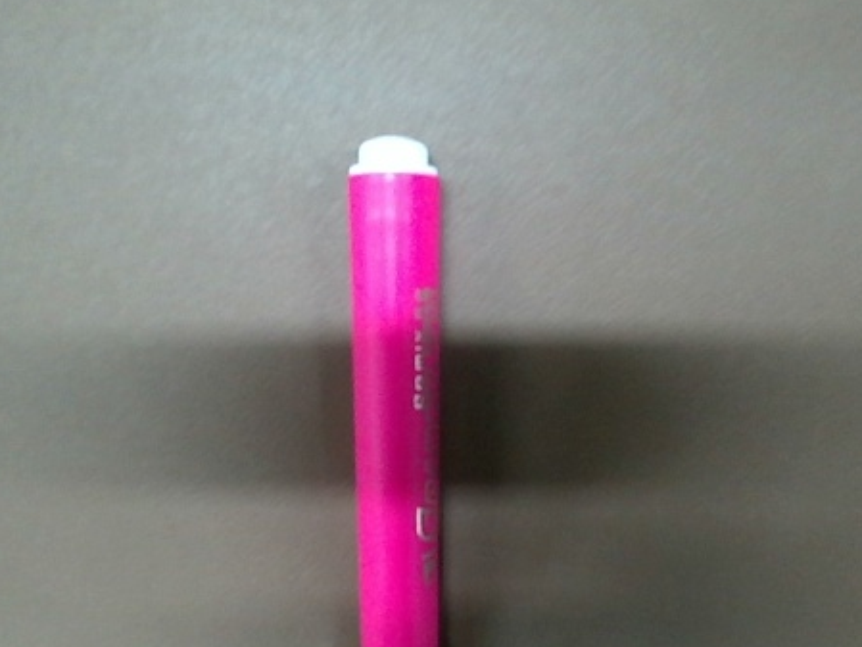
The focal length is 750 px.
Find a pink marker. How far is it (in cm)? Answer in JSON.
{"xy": [394, 181], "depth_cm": 11.1}
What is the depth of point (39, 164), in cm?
12.9
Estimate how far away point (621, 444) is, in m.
0.143
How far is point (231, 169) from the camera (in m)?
0.129
